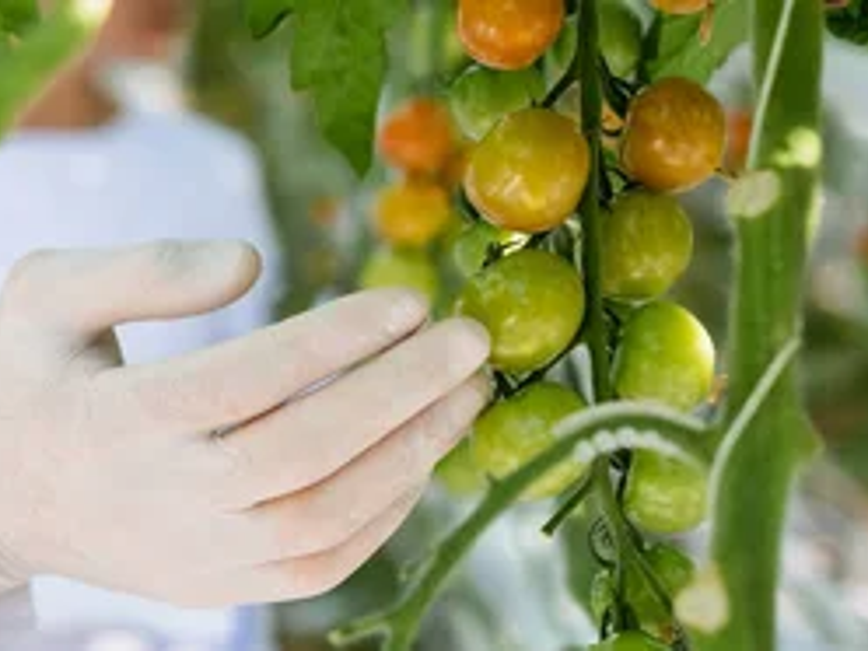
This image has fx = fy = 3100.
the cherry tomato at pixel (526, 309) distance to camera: 35.8 inches
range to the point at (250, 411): 39.3 inches
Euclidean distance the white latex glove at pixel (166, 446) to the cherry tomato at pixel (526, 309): 6.0 inches
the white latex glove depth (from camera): 39.9 inches
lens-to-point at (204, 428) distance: 39.7 inches
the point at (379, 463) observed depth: 39.9 inches
